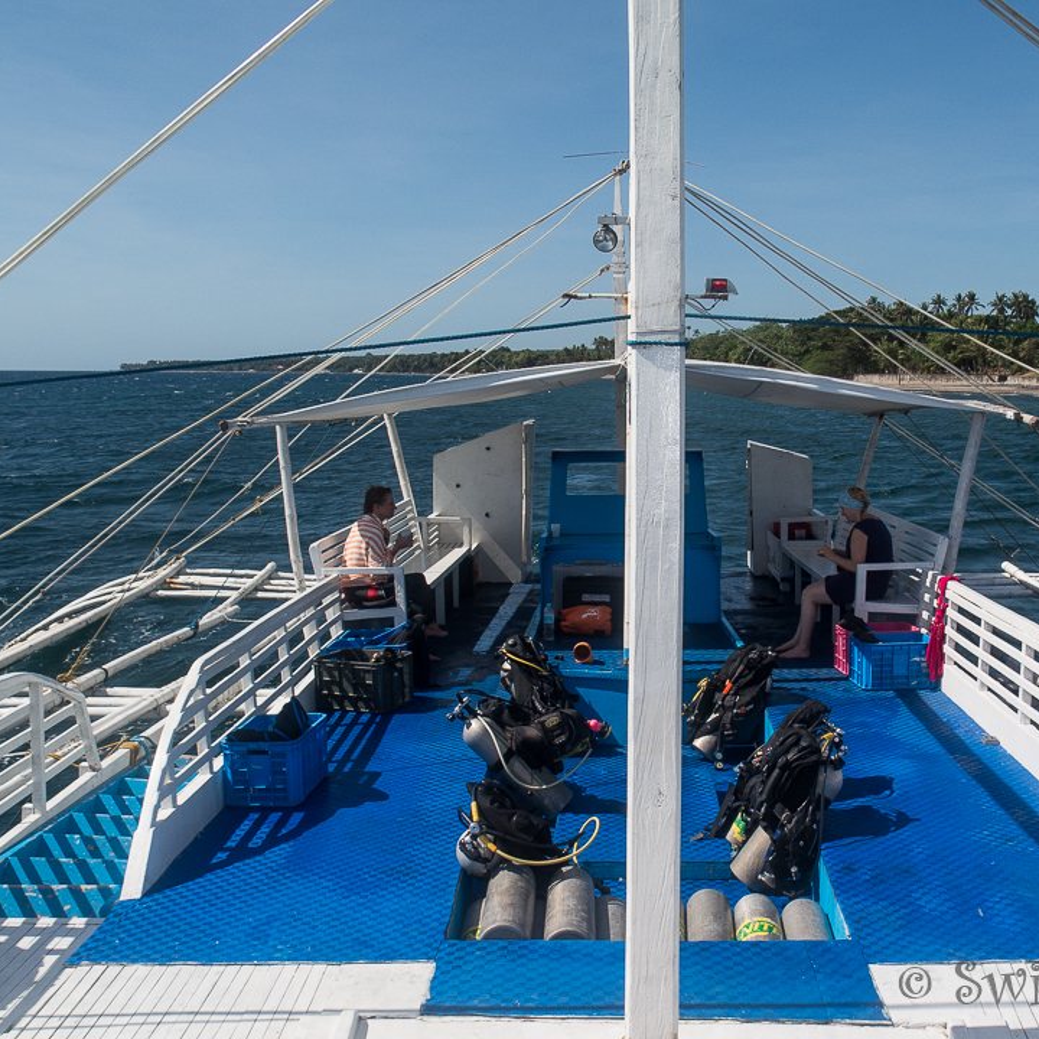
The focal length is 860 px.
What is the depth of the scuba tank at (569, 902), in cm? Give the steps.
Opposite edges: (569, 865), (569, 939)
True size ≈ 37.3 cm
Size in the image = 939 - 865 = 74 px
Distance from the camera = focal length * true size / size in the image = 860 * 37.3 / 74 = 433.5 cm
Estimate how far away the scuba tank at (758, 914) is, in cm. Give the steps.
Opposite edges: (733, 917), (780, 917)
True size ≈ 24.2 cm
Size in the image = 780 - 733 = 47 px
Distance from the camera = focal length * true size / size in the image = 860 * 24.2 / 47 = 442.8 cm
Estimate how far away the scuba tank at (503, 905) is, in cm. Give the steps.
Opposite edges: (507, 863), (507, 939)
True size ≈ 37.5 cm
Size in the image = 939 - 863 = 76 px
Distance from the camera = focal length * true size / size in the image = 860 * 37.5 / 76 = 424.3 cm
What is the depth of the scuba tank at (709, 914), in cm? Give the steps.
Opposite edges: (710, 888), (710, 941)
True size ≈ 26.8 cm
Size in the image = 941 - 888 = 53 px
Distance from the camera = focal length * true size / size in the image = 860 * 26.8 / 53 = 434.9 cm
